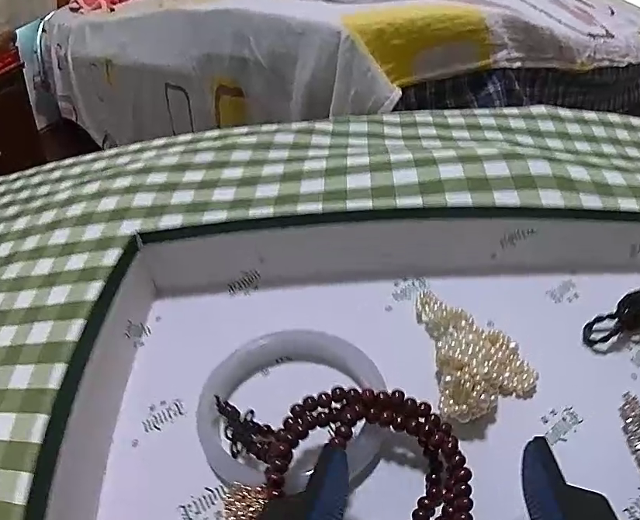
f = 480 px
is the shallow white box located at (430, 251) behind the point at (479, 396) depth-wise
Yes or no?
Answer:
Yes.
is the bed located at (352, 27) behind the point at (637, 159) depth-wise
Yes or no?
Answer:
Yes.
is the point at (548, 423) behind the point at (594, 511) depth-wise
Yes or no?
Answer:
Yes.
is the point at (295, 88) behind the point at (140, 43) depth-wise
Yes or no?
Answer:
No.
Tell me the distance from the camera to the point at (405, 276). Tell me briefly.
Answer:
215 millimeters, roughly.
